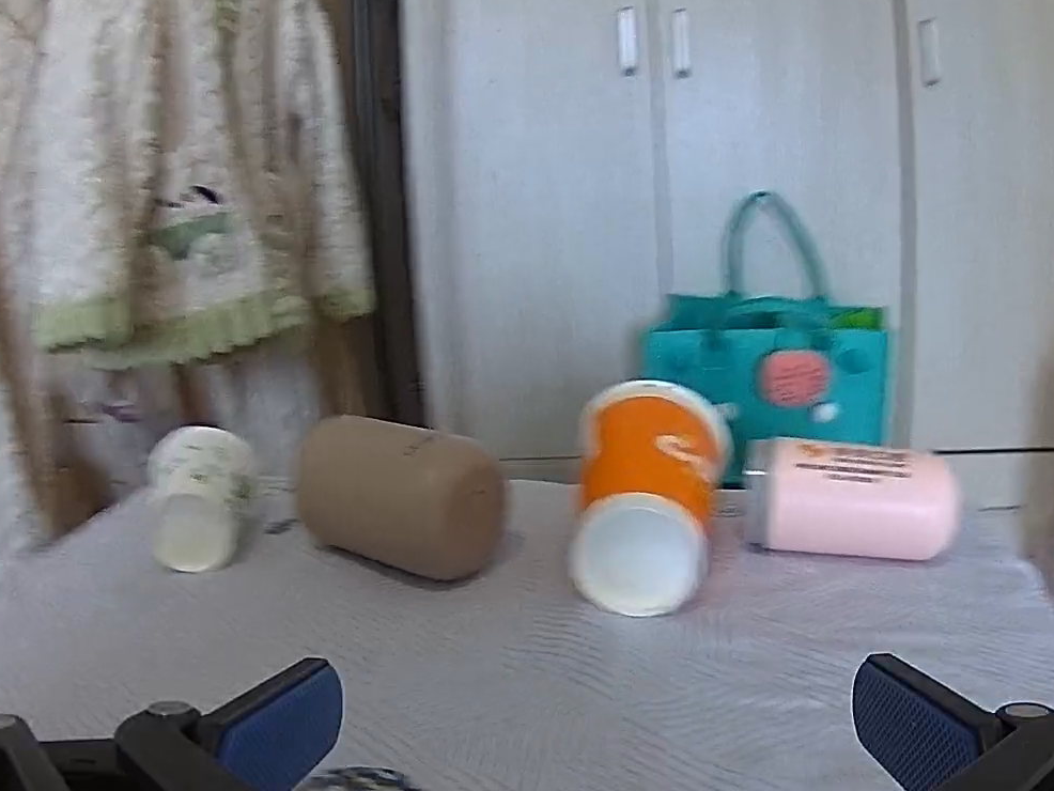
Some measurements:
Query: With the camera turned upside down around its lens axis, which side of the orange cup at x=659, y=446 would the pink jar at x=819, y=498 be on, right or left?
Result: left
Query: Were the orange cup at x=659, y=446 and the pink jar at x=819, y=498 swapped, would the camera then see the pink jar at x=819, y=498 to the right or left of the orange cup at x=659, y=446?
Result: left
